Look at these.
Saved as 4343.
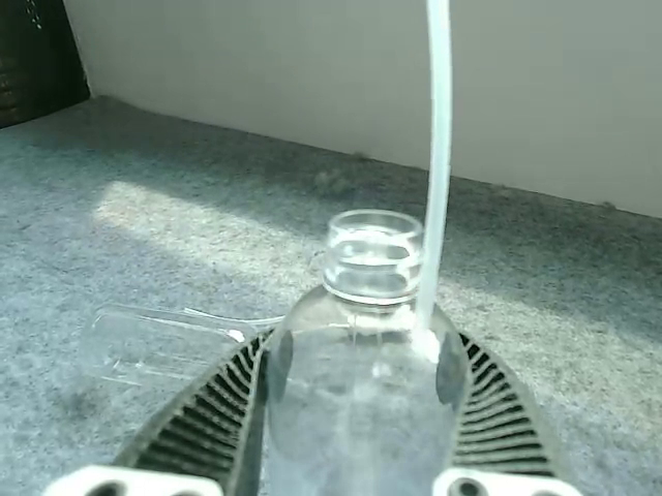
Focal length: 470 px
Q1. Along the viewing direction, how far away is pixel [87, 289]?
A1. The photo places pixel [87, 289] at a depth of 334mm.

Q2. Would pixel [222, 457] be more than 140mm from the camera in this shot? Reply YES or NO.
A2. NO

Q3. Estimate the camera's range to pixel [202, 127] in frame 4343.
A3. From the lens, pixel [202, 127] in frame 4343 is about 604mm away.

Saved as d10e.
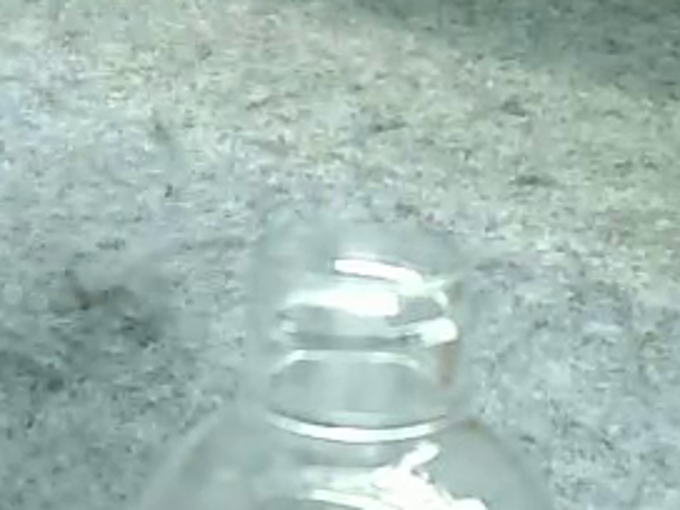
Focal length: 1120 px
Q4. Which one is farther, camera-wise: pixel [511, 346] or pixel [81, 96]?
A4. In this photo, of pixel [511, 346] and pixel [81, 96], the more distant one is pixel [81, 96].

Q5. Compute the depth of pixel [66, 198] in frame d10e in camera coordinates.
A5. From where the picture was taken, pixel [66, 198] in frame d10e is about 272mm away.

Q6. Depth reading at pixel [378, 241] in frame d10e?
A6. Pixel [378, 241] in frame d10e lies at roughly 264mm from the camera.

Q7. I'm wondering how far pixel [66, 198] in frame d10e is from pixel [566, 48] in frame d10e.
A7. The distance from pixel [566, 48] in frame d10e to pixel [66, 198] in frame d10e is 142mm.

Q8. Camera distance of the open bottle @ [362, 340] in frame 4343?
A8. The open bottle @ [362, 340] in frame 4343 lies at roughly 102mm from the camera.

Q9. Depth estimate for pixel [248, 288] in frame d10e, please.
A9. The camera sees pixel [248, 288] in frame d10e at a depth of 252mm.

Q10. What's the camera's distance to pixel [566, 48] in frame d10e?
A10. By my estimate, pixel [566, 48] in frame d10e is 315mm from the camera.

